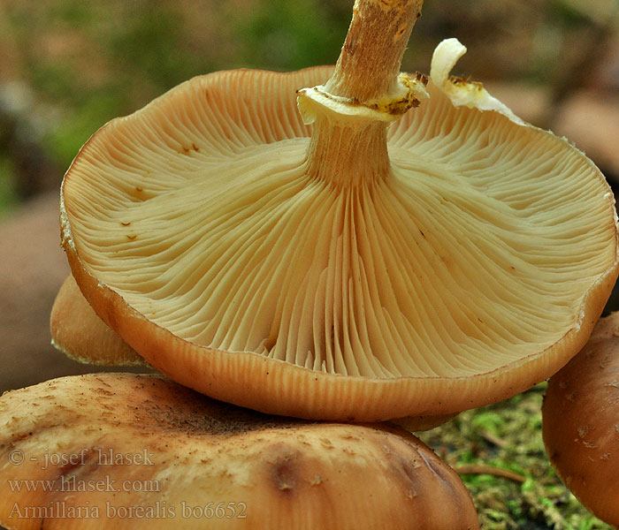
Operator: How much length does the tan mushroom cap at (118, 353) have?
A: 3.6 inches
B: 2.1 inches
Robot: B: 2.1 inches
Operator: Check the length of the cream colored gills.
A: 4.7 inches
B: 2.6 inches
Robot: B: 2.6 inches
